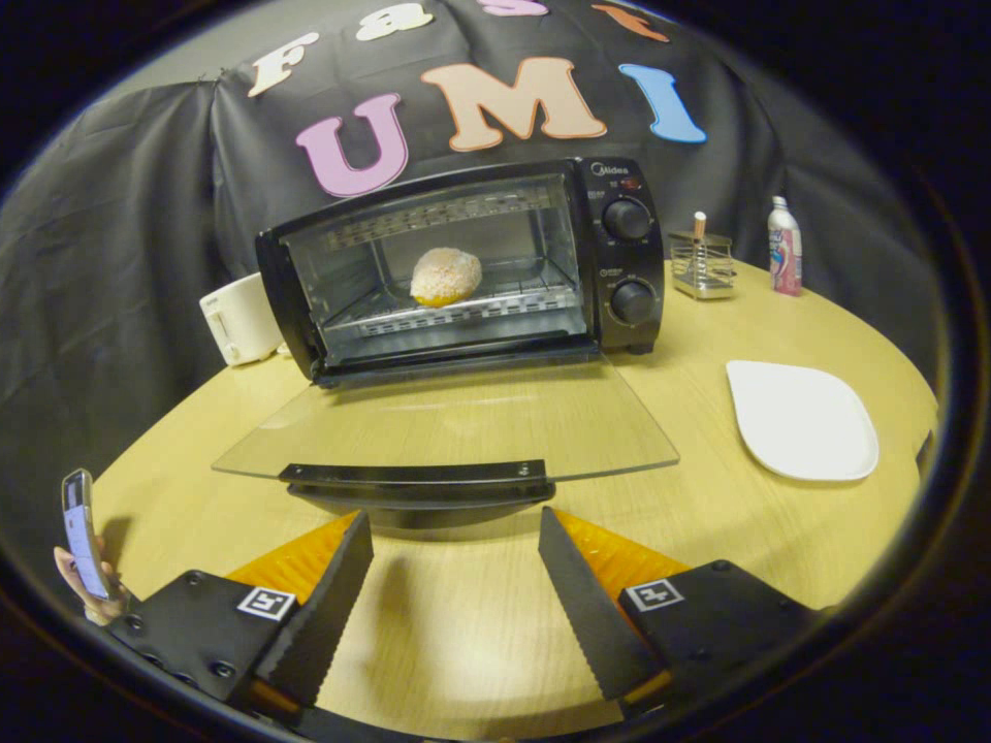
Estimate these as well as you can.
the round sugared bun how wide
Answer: 5.9 centimeters.
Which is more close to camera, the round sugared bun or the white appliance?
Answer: The round sugared bun.
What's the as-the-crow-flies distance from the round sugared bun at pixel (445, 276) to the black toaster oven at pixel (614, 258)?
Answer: 13.7 centimeters.
